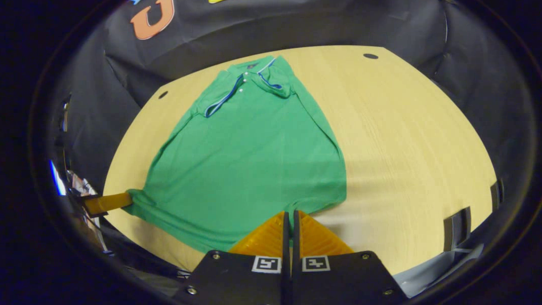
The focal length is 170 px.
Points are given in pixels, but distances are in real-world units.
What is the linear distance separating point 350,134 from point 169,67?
2.773ft

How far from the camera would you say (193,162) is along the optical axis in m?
0.290

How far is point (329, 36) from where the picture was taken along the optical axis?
17.88 inches

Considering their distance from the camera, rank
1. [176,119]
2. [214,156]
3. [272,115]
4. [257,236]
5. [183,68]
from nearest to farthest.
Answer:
[257,236]
[214,156]
[272,115]
[176,119]
[183,68]

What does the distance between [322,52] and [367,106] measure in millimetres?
358

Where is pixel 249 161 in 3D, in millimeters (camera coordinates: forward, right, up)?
(260, -34, -16)

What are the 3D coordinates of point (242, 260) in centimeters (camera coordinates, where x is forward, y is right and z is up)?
(6.9, -1.7, -6.6)

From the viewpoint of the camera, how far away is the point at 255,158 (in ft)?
0.854

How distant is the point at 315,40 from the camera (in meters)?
0.482

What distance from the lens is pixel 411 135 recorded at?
206 mm

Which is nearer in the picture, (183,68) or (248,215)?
(248,215)

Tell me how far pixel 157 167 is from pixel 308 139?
0.338 meters

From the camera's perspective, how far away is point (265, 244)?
93 mm

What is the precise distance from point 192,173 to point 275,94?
10.12 inches

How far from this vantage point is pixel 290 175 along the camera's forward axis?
22.9cm

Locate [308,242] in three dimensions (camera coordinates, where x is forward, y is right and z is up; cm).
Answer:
(9.3, 2.4, -7.0)

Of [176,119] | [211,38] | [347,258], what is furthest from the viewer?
[211,38]

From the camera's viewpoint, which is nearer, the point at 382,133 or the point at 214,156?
the point at 382,133

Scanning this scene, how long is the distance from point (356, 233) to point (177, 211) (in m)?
0.280

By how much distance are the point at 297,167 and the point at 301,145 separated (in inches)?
1.70

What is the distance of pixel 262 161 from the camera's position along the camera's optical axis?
0.254 meters

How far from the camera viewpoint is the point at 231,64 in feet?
1.818

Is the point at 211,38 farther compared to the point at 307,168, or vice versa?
the point at 211,38
